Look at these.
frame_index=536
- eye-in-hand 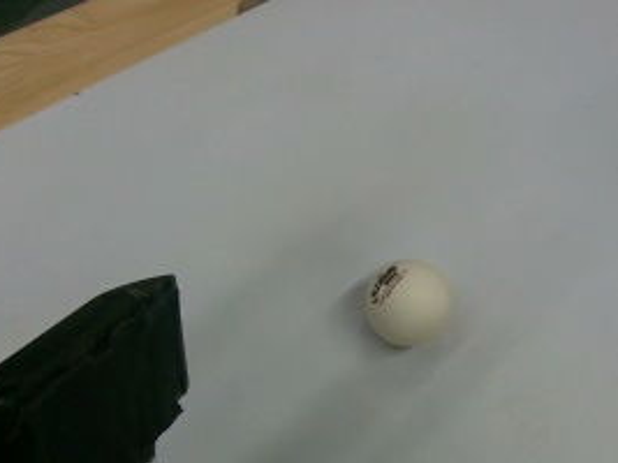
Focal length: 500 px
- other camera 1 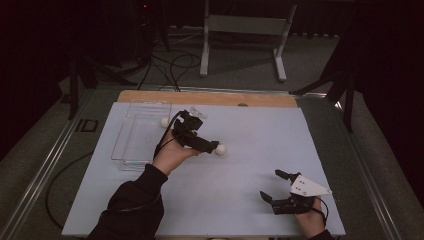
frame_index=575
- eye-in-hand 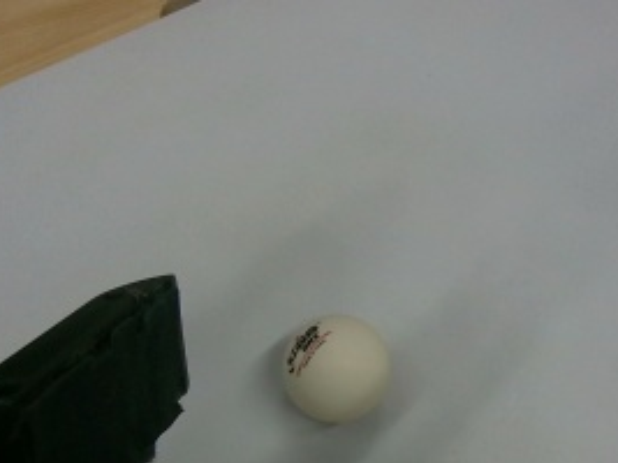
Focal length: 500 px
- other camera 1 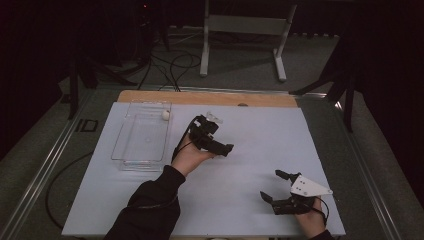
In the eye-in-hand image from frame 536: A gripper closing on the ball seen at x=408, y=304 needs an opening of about 0.04 m.
